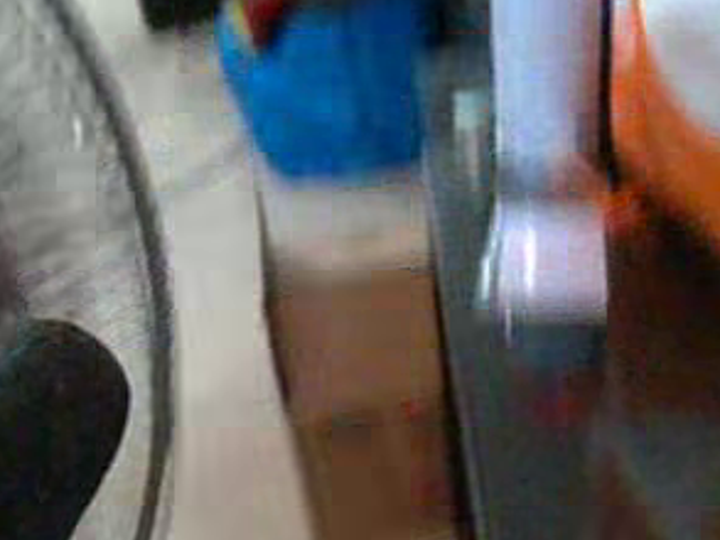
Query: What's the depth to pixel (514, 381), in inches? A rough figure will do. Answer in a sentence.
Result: From the lens, pixel (514, 381) is about 17 inches away.
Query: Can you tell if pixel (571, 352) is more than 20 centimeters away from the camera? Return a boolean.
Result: True
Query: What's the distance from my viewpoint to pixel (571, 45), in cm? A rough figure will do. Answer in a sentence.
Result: Pixel (571, 45) has a depth from the camera of 49 centimeters.
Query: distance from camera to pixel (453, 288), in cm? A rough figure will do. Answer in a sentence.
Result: Pixel (453, 288) has a depth from the camera of 50 centimeters.
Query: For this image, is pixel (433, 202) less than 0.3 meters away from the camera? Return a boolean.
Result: False
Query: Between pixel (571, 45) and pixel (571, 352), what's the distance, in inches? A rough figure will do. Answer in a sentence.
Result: Pixel (571, 45) and pixel (571, 352) sit about 6 inches from each other.
